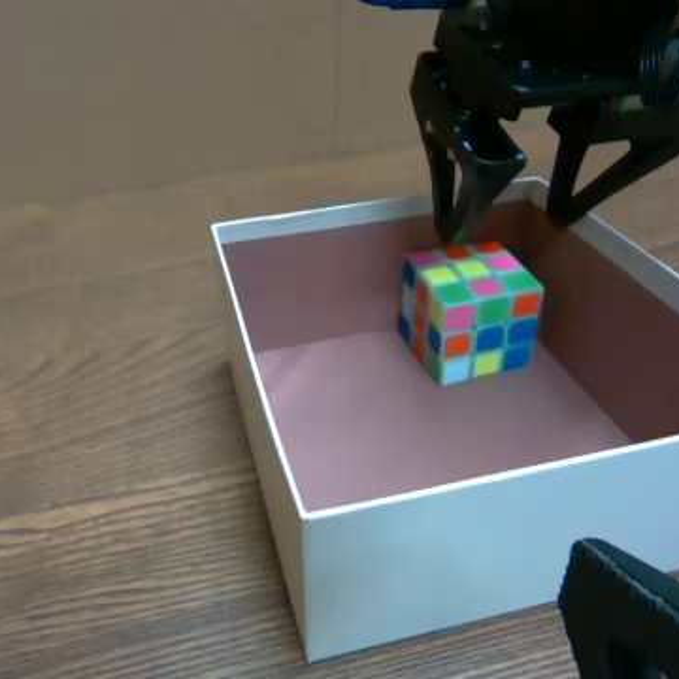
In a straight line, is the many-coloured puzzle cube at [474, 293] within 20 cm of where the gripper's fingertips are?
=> No.
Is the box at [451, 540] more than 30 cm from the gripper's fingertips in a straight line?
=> No.
